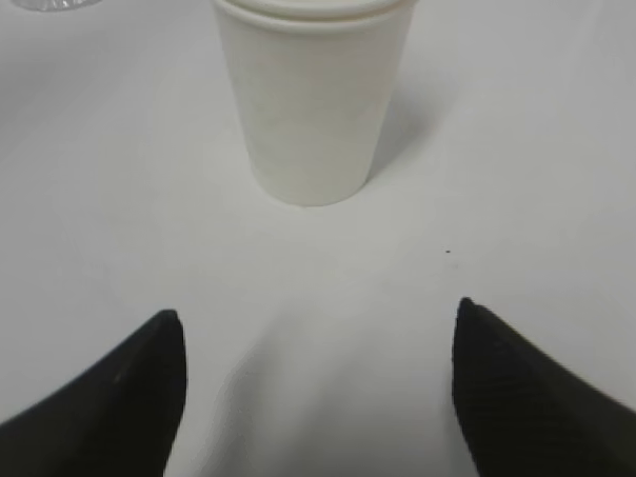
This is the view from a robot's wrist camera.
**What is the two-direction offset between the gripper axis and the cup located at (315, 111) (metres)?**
Left 0.000 m; up 0.040 m.

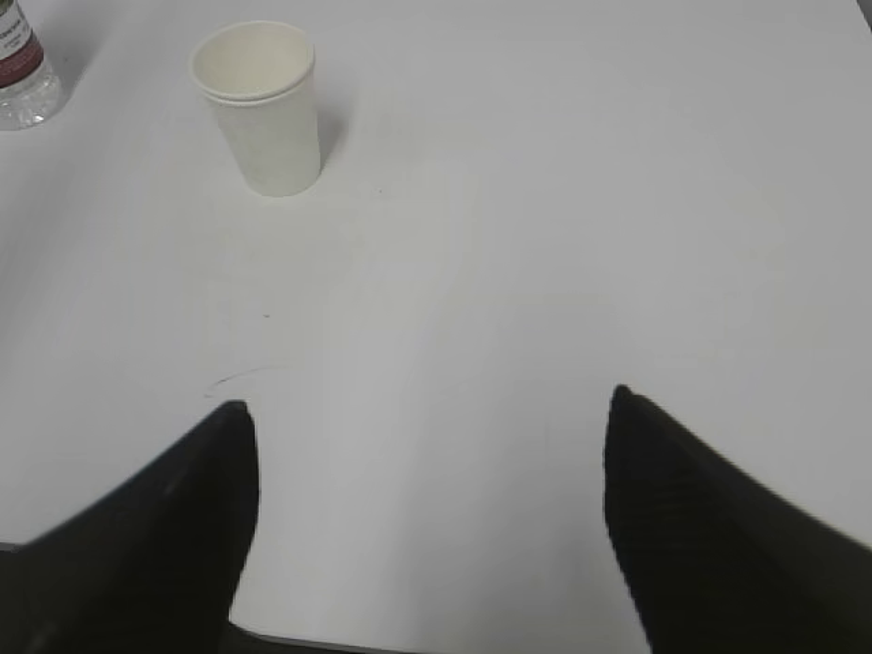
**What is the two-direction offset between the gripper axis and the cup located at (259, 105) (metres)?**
Left 0.091 m; up 0.018 m.

